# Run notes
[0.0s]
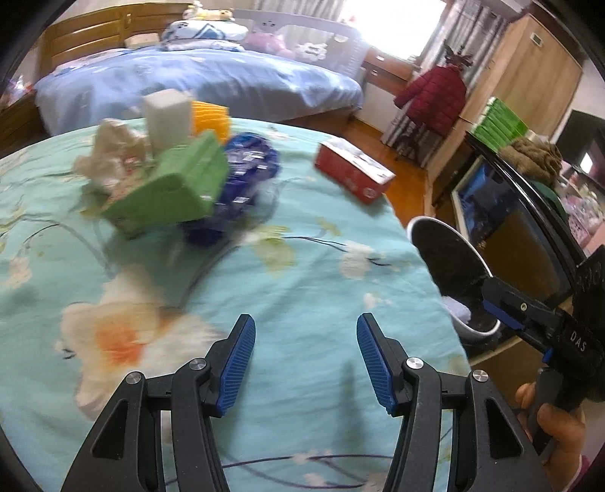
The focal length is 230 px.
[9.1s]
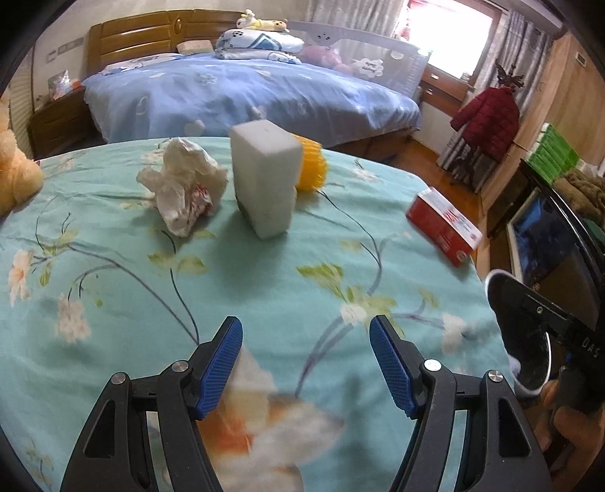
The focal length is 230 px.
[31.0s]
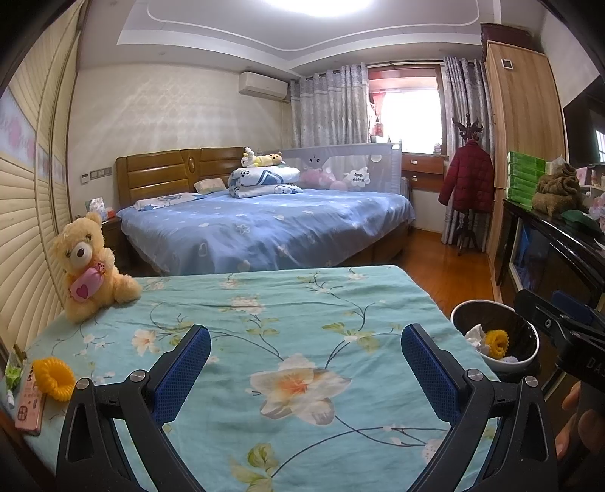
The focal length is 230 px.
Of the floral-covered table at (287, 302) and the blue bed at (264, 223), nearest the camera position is the floral-covered table.
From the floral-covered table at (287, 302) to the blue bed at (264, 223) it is 386 mm.
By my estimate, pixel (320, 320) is 352 mm from the camera.
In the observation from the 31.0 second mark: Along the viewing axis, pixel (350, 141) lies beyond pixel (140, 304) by 2166 mm.
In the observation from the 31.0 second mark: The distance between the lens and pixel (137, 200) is 1748 mm.
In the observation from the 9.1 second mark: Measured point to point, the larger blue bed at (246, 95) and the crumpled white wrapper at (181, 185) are 348 mm apart.
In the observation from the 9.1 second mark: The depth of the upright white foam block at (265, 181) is 132 mm.
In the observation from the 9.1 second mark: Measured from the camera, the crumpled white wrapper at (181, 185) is 152 mm away.
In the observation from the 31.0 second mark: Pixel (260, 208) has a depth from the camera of 1044 mm.
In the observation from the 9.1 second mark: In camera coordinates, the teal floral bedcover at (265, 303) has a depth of 147 mm.
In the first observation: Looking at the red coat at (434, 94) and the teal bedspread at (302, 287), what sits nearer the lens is the teal bedspread.
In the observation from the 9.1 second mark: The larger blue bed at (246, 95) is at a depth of 369 mm.
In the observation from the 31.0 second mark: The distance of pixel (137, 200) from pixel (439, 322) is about 2385 mm.
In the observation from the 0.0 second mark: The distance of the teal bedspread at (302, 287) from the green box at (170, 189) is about 108 mm.
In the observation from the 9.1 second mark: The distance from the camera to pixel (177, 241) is 161 mm.
